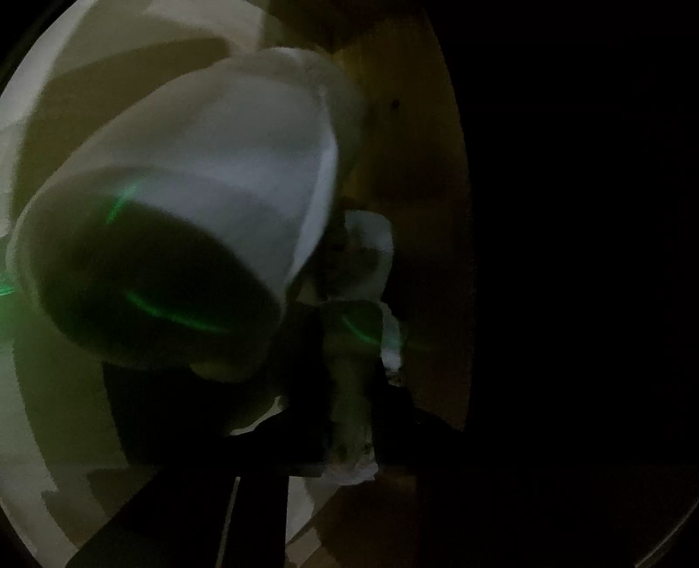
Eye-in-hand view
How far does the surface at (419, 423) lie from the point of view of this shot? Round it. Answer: 8 cm
